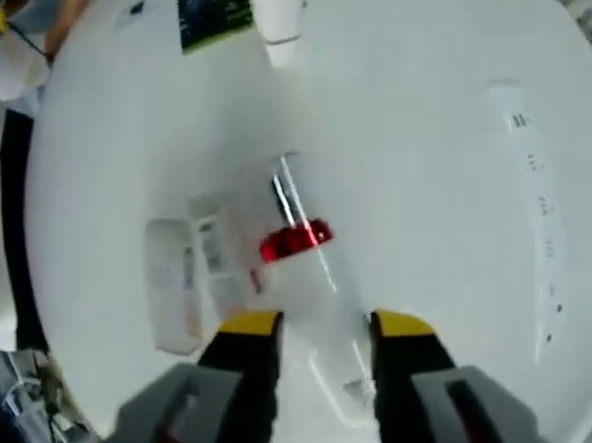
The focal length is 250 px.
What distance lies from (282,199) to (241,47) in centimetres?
13.2

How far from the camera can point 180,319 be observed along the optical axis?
13.2cm

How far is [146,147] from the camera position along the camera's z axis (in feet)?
0.54

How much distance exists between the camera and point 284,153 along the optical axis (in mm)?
156

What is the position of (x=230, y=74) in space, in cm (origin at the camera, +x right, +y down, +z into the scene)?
(-5.3, -11.1, 16.2)

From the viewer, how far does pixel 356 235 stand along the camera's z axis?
151 mm

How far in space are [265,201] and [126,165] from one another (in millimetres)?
124

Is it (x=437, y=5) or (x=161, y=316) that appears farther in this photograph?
(x=437, y=5)

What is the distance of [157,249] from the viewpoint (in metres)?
0.14

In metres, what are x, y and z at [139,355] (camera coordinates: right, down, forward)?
(-0.136, 0.116, 0.157)

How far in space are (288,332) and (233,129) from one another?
5.51 inches

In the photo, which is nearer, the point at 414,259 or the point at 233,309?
the point at 233,309

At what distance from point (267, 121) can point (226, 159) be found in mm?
38

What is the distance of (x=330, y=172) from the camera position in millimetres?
154

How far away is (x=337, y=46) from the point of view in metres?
0.16

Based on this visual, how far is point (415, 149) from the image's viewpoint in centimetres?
15.1
